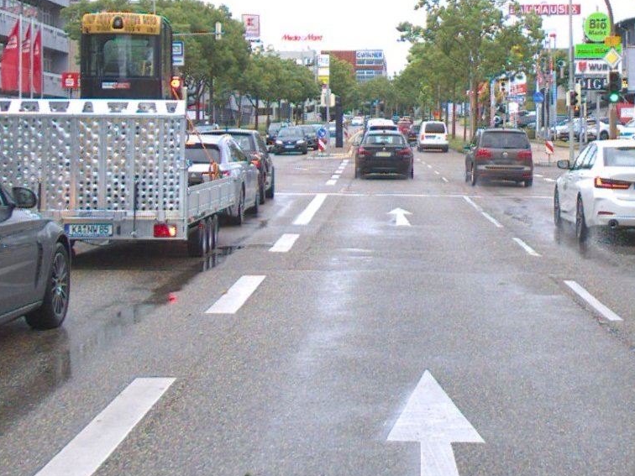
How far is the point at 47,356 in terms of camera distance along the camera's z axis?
9.55 m

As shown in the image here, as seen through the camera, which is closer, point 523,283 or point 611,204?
point 523,283

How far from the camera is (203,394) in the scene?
8.14 metres

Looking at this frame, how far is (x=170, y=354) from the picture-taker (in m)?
9.50

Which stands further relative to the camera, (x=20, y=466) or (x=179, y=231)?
(x=179, y=231)

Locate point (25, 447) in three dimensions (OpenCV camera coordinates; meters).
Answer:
(-1.41, 0.96, 6.81)

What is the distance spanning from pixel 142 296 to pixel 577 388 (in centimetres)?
763

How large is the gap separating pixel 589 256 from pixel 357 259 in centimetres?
351

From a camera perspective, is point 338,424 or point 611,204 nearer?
point 338,424

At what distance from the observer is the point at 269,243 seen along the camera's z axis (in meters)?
19.0

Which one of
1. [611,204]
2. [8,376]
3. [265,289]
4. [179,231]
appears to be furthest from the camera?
[611,204]

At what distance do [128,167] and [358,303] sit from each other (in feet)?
12.5

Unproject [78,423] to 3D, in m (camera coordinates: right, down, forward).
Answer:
(-1.25, 0.93, 7.37)

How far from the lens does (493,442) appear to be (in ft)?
22.5

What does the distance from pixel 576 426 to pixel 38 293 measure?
452 centimetres

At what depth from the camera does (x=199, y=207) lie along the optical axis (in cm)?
1575

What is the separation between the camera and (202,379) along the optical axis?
8.57 m

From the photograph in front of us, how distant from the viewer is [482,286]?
13.6 metres

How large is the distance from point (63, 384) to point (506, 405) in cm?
275

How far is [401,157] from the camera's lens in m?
41.6

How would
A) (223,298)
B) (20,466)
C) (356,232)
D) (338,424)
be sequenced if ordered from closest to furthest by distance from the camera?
(20,466) → (338,424) → (223,298) → (356,232)

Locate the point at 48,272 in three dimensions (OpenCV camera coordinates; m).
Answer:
(-1.98, 0.23, 10.28)

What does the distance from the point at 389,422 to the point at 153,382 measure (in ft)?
5.93
